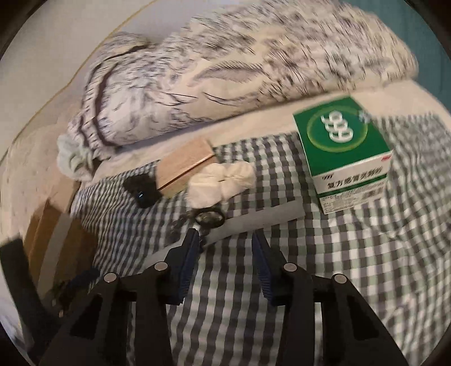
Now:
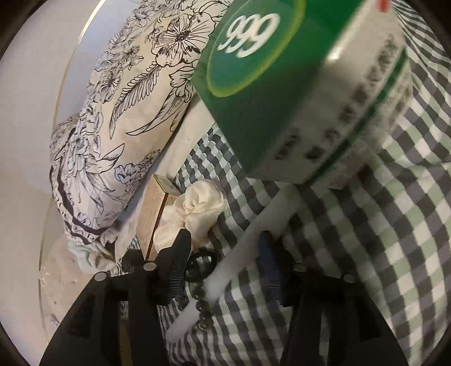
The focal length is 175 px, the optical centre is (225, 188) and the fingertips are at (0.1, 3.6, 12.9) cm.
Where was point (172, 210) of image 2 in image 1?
[220, 168]
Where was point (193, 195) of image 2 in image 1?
[239, 168]
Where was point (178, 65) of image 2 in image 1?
[274, 81]
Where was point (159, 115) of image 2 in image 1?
[236, 100]
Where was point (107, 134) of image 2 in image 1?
[187, 81]
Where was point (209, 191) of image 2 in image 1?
[250, 172]
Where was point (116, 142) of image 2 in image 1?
[192, 92]
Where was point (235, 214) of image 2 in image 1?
[257, 193]
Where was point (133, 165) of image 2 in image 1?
[188, 116]
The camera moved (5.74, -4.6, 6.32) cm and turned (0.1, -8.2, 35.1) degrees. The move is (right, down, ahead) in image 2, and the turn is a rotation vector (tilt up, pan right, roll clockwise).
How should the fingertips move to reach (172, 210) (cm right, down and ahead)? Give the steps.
Same point in image 1: (220, 168)
Lens distortion: small
With the camera's turn undone = (220, 168) rotated by (-0.1, 8.2, -35.1) degrees = (233, 167)
Parallax in x = 233 - 172 = 61 px
Pixels from centre = 233 - 225 = 8 px
Depth = (focal length * move right - pixels from centre * move ahead) / parallax = (175 * 5.74 - 8 * 6.32) / 61 = (1004.5 - 50.56) / 61 = 953.94 / 61 = 15.6 cm
Right of the camera: about -4.9 cm
Down from the camera: about 2.0 cm
From the fingertips = (right, down, depth) - fingertips = (-4.9, 2.0, 15.6) - (0.1, 3.6, 12.9) = (-5.0, -1.6, 2.7) cm
Would closing now pinch that exact spot? no
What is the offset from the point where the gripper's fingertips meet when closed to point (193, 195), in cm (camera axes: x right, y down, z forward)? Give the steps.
Same point in image 1: (239, 168)
Lens distortion: small
With the camera's turn undone = (239, 168) rotated by (-0.1, 8.2, -35.1) degrees = (249, 156)
Parallax in x = 249 - 193 = 56 px
Pixels from centre = 249 - 225 = 24 px
Depth = (focal length * move right - pixels from centre * move ahead) / parallax = (175 * 5.74 - 24 * 6.32) / 56 = (1004.5 - 151.68) / 56 = 852.82 / 56 = 15.2 cm
Right of the camera = (x - centre x) * depth / focal length = (193 - 225) * 15.2 / 175 = -2.8 cm
Down from the camera = (y - centre y) * depth / focal length = (195 - 188) * 15.2 / 175 = 0.6 cm
From the fingertips = (right, down, depth) - fingertips = (-2.8, 0.6, 15.2) - (0.1, 3.6, 12.9) = (-2.9, -3.0, 2.3) cm
Would closing now pinch that exact spot? no
